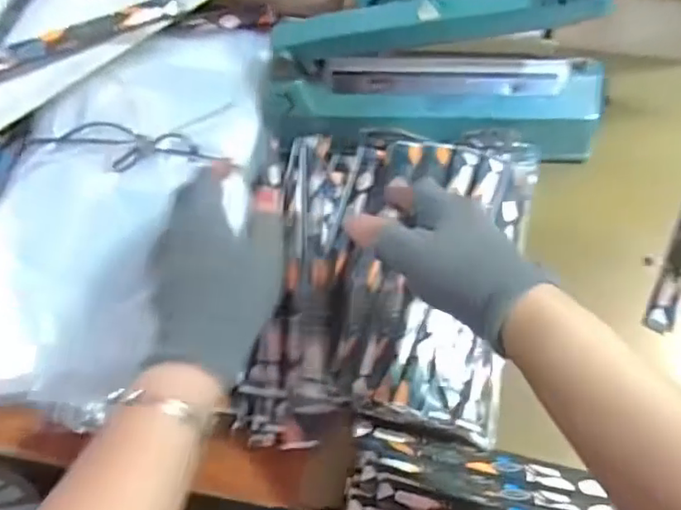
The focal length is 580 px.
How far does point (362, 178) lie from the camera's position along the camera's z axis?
0.543 metres

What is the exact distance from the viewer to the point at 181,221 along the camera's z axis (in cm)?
40.1

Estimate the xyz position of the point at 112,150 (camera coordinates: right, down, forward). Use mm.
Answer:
(-185, -85, 495)

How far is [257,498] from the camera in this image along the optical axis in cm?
45.3

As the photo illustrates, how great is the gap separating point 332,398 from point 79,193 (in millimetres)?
260

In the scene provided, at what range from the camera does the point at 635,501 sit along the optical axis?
0.845ft

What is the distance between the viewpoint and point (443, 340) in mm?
437

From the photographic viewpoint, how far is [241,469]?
45.8cm

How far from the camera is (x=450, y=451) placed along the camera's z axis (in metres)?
0.443

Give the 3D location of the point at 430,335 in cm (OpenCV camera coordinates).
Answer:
(6.9, 6.1, 43.7)

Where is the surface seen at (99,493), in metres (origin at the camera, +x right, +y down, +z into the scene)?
(-0.116, 0.116, 0.292)

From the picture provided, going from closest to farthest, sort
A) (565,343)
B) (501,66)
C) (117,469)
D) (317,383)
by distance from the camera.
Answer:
(565,343) < (117,469) < (317,383) < (501,66)

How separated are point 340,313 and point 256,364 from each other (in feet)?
0.249

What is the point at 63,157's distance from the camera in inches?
19.74

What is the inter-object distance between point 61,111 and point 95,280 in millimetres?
154

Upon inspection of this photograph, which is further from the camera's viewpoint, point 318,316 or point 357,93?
point 357,93

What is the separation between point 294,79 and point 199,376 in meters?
0.291

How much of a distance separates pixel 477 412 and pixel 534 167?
0.234 metres

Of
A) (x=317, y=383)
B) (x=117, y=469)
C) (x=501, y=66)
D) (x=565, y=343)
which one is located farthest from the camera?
(x=501, y=66)

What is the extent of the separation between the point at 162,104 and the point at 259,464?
31.4 cm

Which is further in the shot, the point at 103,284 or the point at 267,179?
the point at 267,179

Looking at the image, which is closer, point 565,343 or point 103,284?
point 565,343

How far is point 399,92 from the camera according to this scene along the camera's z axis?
516mm
